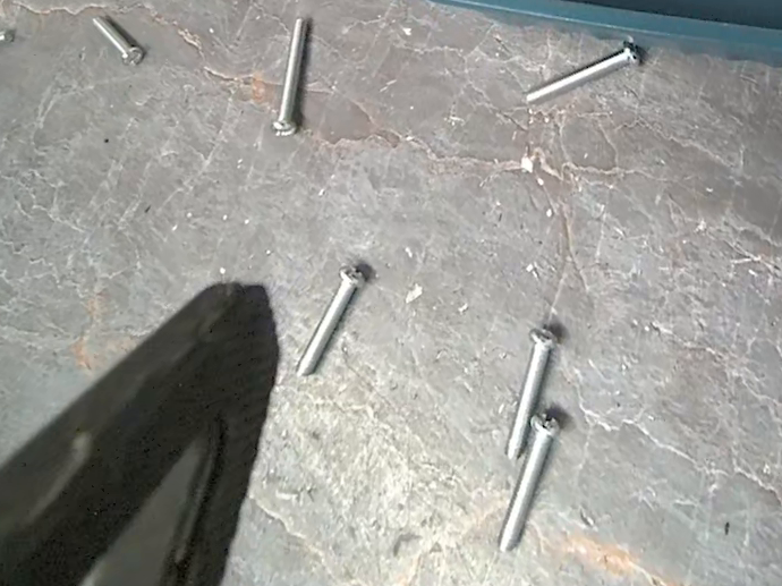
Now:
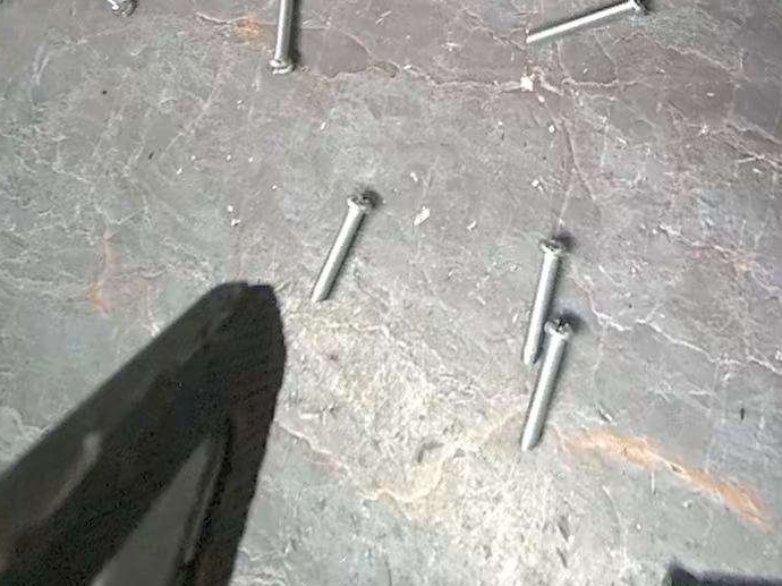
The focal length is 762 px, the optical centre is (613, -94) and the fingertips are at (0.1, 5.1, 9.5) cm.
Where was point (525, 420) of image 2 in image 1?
[505, 517]
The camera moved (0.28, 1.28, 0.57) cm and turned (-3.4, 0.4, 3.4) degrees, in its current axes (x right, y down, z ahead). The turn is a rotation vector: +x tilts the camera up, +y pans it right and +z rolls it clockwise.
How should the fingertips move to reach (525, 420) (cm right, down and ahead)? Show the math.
Match in image 1: (505, 517)
Lens distortion: small, but non-square pixels can throw off triangulation
Depth by eye ≈ 23.5 cm
Right of the camera ≈ -2.7 cm
Down from the camera ≈ 14.8 cm
Offset = (right, down, depth) - fingertips = (-2.7, 14.8, 23.5) - (0.1, 5.1, 9.5) = (-2.8, 9.7, 14.0) cm
Between the fingers? no
